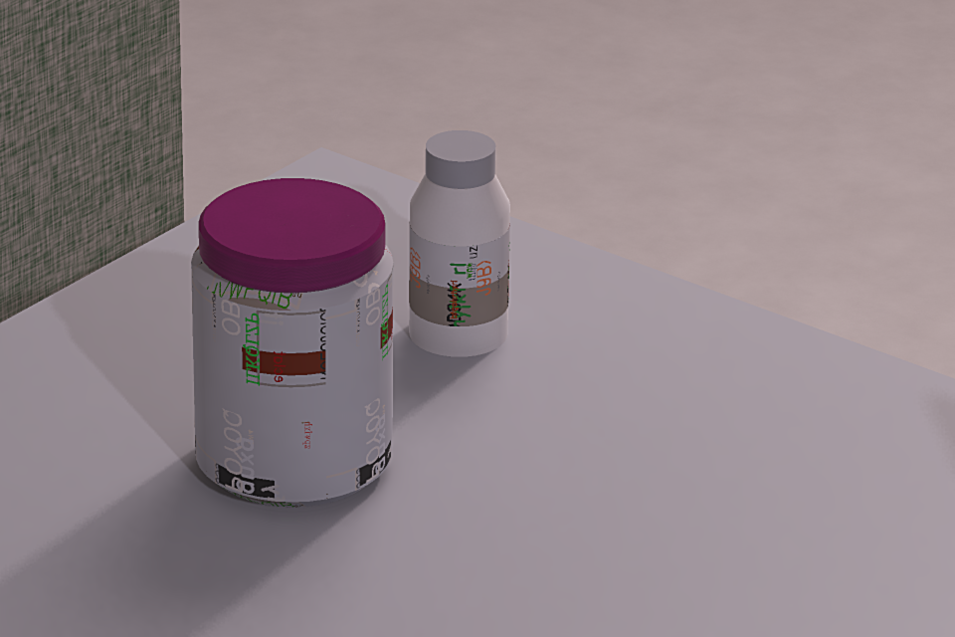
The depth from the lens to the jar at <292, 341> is one hundred seventy centimetres.
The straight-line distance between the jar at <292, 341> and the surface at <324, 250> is four centimetres.
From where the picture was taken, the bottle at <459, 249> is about one hundred eighty-three centimetres away.
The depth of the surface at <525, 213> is three hundred sixty-four centimetres.
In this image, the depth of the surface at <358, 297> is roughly one hundred seventy-one centimetres.
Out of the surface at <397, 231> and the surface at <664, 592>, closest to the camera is the surface at <664, 592>.
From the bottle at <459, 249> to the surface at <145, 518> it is nineteen centimetres.
